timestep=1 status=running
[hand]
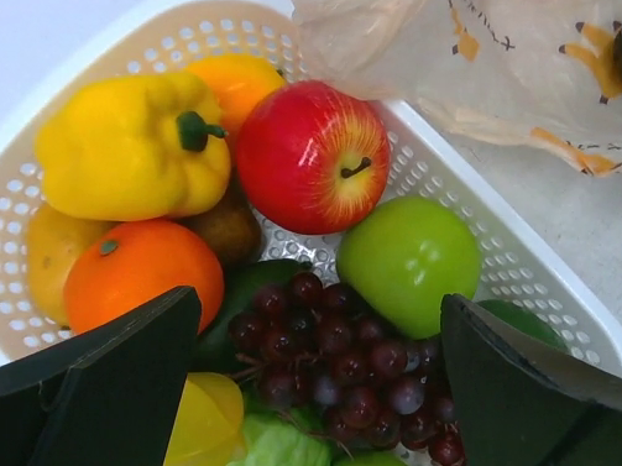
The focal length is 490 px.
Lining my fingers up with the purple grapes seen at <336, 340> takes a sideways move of 0.6 cm to the right.
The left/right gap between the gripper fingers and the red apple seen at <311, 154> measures 0.6 cm to the left.
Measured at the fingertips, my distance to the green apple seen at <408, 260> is 11.0 cm.
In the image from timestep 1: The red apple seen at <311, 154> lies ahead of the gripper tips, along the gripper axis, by 9.3 cm.
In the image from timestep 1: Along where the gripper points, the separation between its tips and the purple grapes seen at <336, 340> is 4.0 cm.
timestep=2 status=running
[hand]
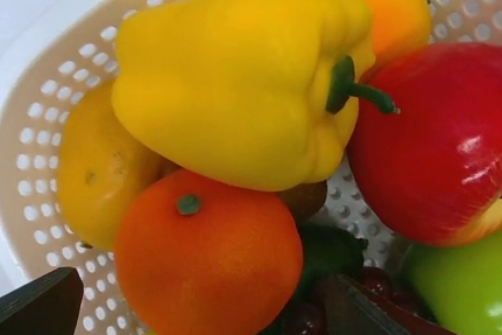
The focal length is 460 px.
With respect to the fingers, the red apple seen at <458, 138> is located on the right.
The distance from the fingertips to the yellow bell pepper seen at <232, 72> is 6.6 cm.
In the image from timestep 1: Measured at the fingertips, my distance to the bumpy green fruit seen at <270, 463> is 13.9 cm.
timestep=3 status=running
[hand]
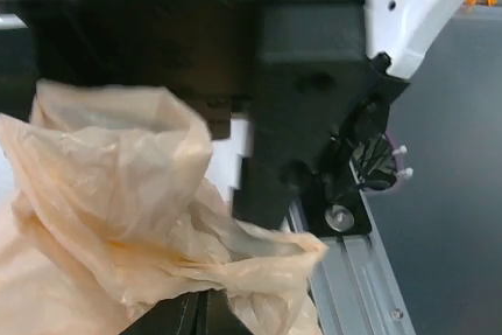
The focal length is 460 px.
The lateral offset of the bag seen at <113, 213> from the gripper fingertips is 2.1 cm to the left.
